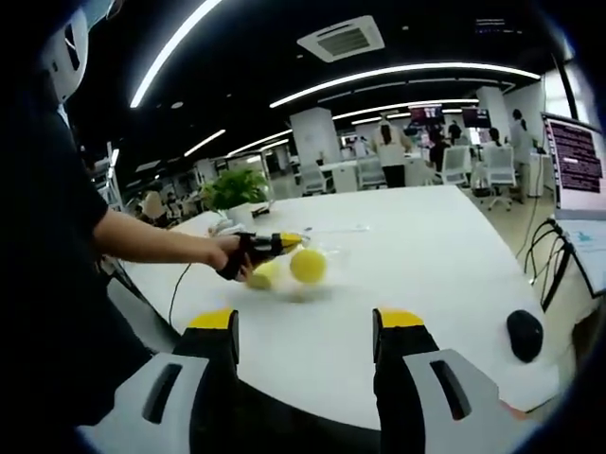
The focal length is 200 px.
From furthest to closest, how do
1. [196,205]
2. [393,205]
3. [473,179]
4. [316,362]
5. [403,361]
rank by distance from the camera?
[196,205] > [473,179] > [393,205] > [316,362] > [403,361]

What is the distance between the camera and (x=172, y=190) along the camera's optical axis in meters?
4.944

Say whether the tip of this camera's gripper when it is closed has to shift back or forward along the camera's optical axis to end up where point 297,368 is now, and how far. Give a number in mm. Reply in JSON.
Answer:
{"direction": "forward", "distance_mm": 120}

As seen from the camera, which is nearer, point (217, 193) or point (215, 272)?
point (215, 272)

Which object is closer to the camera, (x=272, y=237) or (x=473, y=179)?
(x=272, y=237)

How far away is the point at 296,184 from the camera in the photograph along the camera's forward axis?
5.628m

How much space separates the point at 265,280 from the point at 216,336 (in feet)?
1.354

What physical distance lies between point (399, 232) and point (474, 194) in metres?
3.316

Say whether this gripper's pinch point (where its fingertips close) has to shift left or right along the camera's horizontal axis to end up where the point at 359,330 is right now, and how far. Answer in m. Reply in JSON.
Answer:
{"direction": "right", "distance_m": 0.080}

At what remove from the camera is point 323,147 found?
5423 millimetres

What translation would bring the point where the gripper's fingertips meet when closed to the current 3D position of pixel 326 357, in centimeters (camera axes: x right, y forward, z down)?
(2.2, 13.1, 15.0)

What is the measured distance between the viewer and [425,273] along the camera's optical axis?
1.209 feet

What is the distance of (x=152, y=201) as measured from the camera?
397.6 centimetres

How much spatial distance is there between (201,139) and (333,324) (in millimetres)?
5914

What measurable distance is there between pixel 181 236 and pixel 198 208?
5.377m

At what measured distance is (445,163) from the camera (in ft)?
6.649

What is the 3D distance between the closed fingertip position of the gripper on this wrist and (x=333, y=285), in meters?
0.321

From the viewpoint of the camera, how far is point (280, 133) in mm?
5340

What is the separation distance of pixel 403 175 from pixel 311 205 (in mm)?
2138

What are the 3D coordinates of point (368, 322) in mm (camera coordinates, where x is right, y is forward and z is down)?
(110, 304, 170)

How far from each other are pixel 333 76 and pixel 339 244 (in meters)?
4.054

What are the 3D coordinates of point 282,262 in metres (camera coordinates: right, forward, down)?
(-0.066, 0.589, 0.116)

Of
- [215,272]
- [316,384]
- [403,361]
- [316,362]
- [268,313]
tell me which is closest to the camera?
[403,361]

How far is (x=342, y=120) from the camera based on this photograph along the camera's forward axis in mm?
5472

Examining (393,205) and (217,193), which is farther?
(217,193)

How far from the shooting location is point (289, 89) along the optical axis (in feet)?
11.842

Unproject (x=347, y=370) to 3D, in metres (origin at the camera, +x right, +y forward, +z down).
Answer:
(0.060, 0.225, 0.209)
